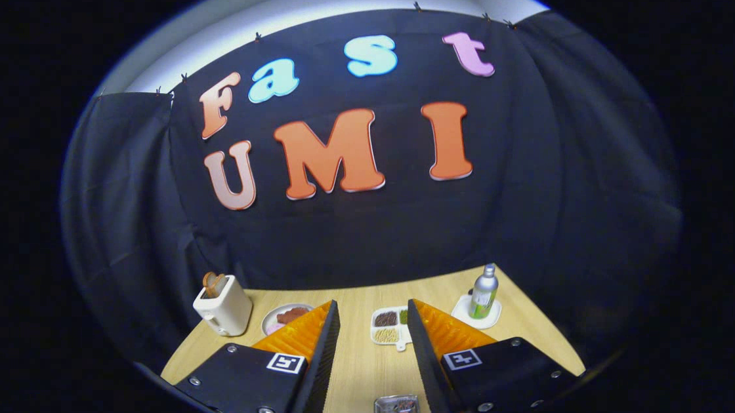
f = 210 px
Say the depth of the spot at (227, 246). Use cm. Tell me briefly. Looks like 90.9 cm.
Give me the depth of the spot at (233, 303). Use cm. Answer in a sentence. The depth is 52.1 cm.
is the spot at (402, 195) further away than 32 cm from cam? Yes
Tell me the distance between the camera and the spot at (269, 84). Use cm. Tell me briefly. Estimated at 65.6 cm.
